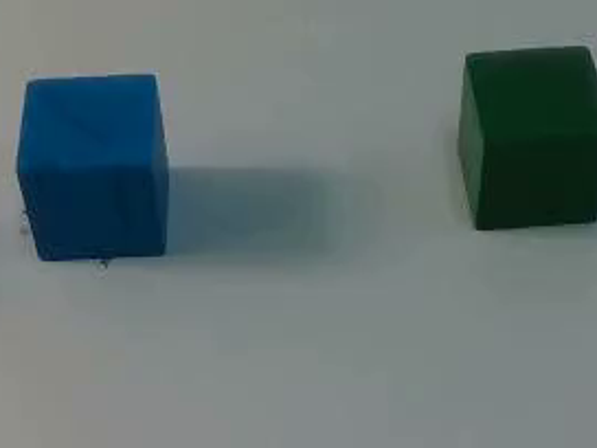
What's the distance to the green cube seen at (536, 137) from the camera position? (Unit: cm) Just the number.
48.9

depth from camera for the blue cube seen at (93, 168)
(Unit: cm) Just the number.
48.3

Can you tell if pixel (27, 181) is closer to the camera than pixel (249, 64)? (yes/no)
yes

